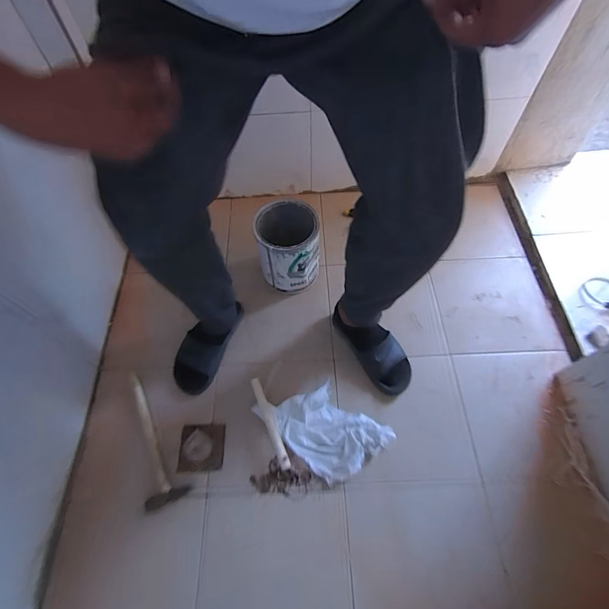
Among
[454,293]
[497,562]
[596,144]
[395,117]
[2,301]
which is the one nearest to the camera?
[395,117]

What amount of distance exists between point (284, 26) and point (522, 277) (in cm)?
98.9

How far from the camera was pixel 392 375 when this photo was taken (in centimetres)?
88.7

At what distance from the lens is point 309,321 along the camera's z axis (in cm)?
99.7

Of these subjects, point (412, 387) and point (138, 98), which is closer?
point (138, 98)

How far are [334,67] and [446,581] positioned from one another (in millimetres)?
919

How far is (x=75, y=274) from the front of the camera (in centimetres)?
81.9

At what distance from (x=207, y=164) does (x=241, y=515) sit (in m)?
0.744

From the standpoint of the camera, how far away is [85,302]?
2.810 ft

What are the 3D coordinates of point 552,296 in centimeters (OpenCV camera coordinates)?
(69.0, -2.1, 100.5)

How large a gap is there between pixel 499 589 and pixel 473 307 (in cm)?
63.9

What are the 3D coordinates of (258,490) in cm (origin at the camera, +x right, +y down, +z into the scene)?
(-10.4, 41.9, 81.4)

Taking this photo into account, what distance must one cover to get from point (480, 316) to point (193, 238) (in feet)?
2.621

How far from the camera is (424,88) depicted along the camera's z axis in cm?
39.1

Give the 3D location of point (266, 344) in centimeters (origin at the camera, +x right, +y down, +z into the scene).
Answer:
(-10.2, 10.8, 97.6)

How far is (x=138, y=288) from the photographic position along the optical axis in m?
1.004

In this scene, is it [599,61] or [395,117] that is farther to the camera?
[599,61]

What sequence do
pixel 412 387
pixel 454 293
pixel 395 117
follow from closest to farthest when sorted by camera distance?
pixel 395 117
pixel 412 387
pixel 454 293

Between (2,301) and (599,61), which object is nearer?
(2,301)

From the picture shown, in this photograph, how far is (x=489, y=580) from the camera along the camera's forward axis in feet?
2.343

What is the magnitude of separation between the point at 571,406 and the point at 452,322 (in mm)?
327

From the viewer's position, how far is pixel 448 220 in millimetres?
464

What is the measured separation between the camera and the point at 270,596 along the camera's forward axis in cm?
75.6
